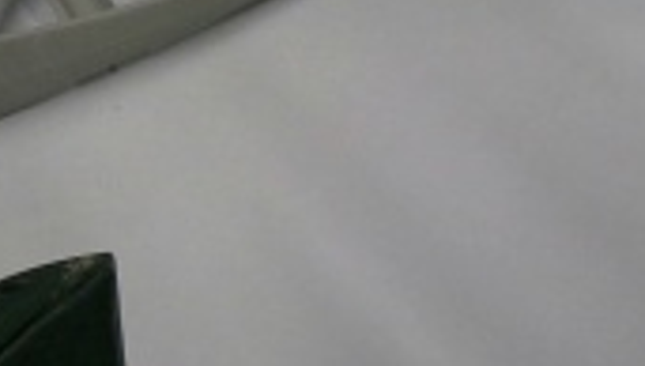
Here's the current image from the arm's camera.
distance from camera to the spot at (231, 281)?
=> Approx. 18.8 cm
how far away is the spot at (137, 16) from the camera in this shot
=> Approx. 22.8 cm
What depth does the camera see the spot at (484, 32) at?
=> Approx. 21.6 cm
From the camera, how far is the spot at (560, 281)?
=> Approx. 16.9 cm
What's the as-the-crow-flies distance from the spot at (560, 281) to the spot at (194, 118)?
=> Approx. 10.4 cm
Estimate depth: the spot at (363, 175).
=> Approx. 19.7 cm
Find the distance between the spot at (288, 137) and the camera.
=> Approx. 20.9 cm
